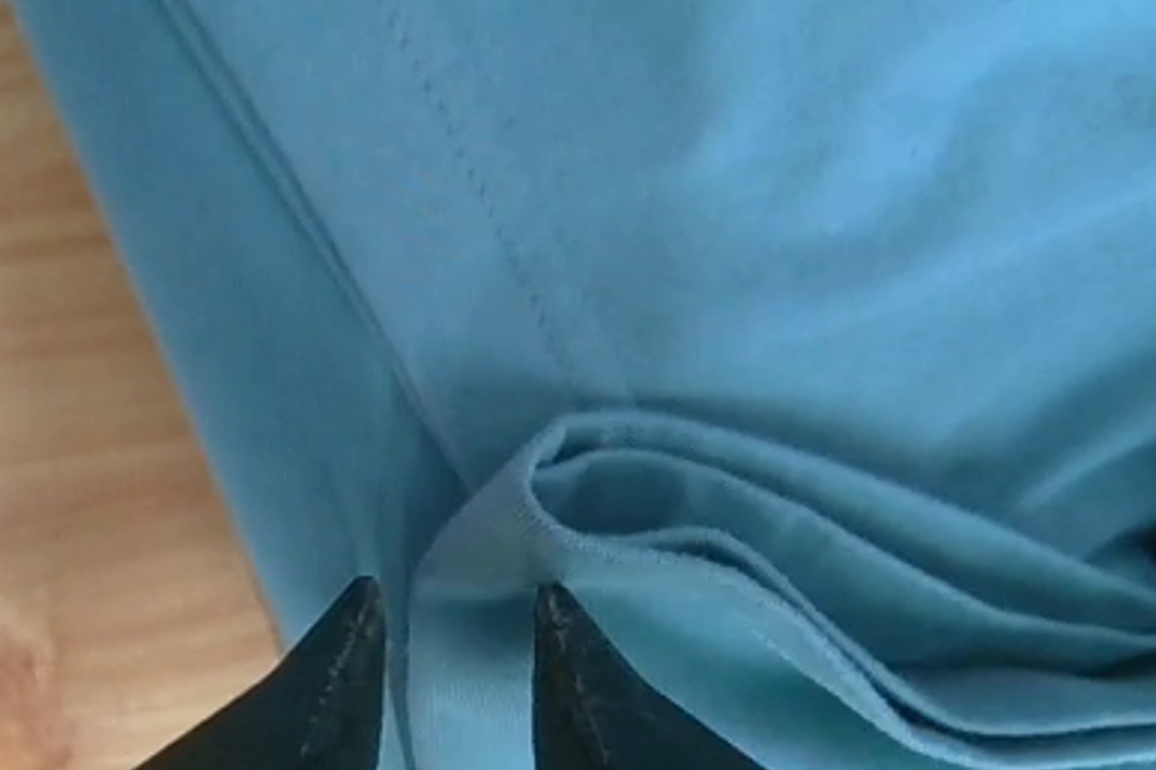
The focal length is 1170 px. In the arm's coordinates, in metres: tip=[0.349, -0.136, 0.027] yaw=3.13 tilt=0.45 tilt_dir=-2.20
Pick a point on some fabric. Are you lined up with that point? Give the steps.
Fabric: pixel (781, 195)
Going straight down, the gripper lands at: (443, 596)
Offset right in the picture ≈ 0.042 m
Offset up in the picture ≈ 0.050 m
Picture right, in the arm's axes = (cos(yaw), sin(yaw)) = (cos(3.13), sin(3.13)) = (-1.000, 0.012)
Picture up, in the arm's axes = (-sin(yaw), cos(yaw)) = (-0.012, -1.000)
Move = offset right · picture right + offset up · picture up = 0.042 · (-1.000, 0.012) + 0.050 · (-0.012, -1.000) = (-0.043, -0.049) m
New position = tip + move = (0.349, -0.136) + (-0.043, -0.049) = (0.306, -0.185) m
Length of the move = √((-0.043)² + (-0.049)²) = 0.065 m
Lined up (within 0.02 m)? 0.065 ≥ 0.02, so no
